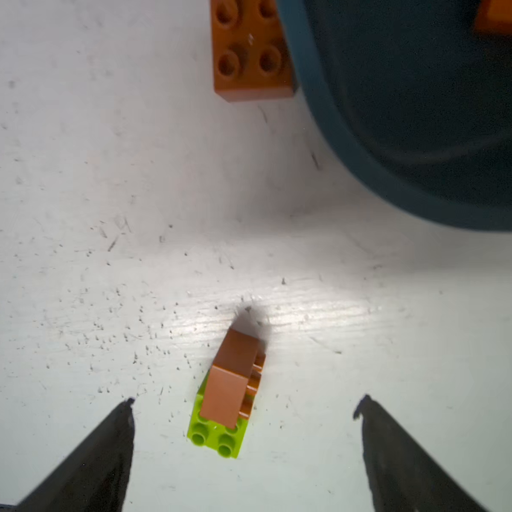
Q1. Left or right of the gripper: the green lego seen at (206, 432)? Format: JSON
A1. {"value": "left"}

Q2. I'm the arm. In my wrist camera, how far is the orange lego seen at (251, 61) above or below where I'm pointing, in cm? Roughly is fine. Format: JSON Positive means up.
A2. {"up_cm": 10}

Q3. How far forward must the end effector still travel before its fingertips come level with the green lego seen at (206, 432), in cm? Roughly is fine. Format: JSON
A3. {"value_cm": 4}

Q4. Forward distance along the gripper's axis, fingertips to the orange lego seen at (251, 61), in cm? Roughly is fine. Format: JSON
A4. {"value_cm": 7}

